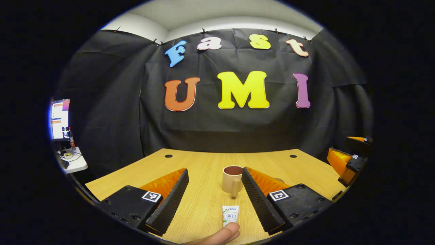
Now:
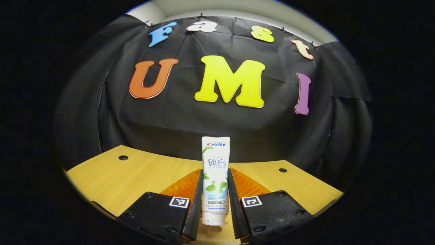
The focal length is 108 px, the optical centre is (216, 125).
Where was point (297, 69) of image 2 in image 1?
[294, 69]
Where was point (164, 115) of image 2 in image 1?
[198, 121]
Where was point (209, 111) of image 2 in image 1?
[230, 115]
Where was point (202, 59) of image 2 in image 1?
[218, 76]
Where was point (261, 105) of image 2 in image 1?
[268, 106]
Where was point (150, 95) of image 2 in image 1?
[184, 108]
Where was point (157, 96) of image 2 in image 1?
[190, 108]
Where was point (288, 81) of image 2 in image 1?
[287, 82]
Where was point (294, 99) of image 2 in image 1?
[294, 96]
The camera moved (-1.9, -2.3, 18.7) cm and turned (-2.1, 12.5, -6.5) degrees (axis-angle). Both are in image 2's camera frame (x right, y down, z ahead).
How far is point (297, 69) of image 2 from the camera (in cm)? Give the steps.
Same point in image 1: (294, 69)
Lens distortion: too large to triangulate
Estimated depth ≈ 46.8 cm
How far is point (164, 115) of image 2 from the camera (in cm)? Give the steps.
Same point in image 1: (198, 121)
Lens distortion: small
Without the rotation = (198, 121) rotated by (2.1, -12.5, 6.5) degrees = (173, 113)
Disparity in x = 173 − 164 = 9 px, too small to triangulate
Estimated depth ≈ 47.1 cm
